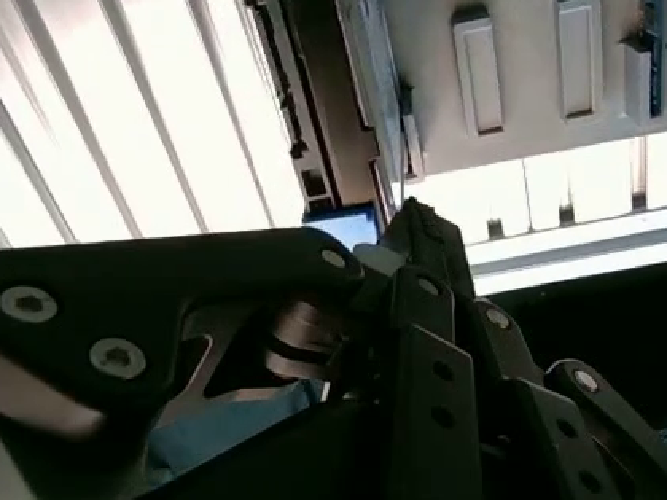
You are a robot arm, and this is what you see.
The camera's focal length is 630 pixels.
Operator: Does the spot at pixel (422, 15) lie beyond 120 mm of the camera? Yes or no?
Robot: Yes.
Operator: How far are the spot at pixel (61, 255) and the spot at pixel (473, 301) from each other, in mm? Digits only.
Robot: 75
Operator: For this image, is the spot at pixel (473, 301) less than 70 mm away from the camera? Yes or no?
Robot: No.
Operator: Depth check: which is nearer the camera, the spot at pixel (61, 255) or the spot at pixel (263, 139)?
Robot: spot at pixel (61, 255)
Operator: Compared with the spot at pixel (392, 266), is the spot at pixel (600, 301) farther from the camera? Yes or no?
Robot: Yes.
